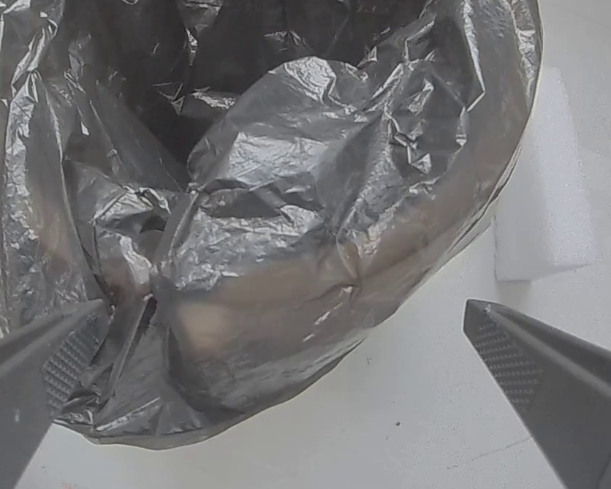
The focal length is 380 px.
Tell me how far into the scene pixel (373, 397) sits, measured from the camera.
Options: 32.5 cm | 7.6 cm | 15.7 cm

32.5 cm

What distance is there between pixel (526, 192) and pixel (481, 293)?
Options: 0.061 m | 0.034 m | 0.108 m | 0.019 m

0.108 m

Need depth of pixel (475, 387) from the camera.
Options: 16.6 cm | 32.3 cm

32.3 cm

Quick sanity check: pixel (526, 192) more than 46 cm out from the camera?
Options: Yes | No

No

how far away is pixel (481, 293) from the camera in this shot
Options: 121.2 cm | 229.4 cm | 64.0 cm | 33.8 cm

33.8 cm

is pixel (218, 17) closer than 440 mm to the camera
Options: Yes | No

Yes

